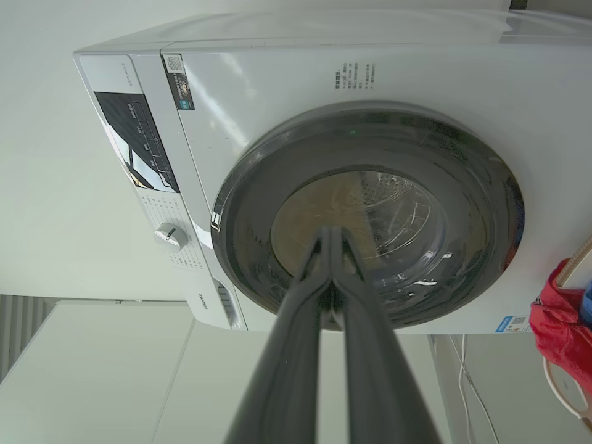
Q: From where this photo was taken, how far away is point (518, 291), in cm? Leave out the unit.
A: 57.1
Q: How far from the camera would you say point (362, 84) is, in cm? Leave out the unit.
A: 35.4
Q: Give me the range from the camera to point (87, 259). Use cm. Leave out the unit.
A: 151.6
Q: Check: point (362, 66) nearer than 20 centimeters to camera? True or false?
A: false
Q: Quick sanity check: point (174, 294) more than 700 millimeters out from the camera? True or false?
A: true
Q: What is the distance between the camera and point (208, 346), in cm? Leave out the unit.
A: 139.6
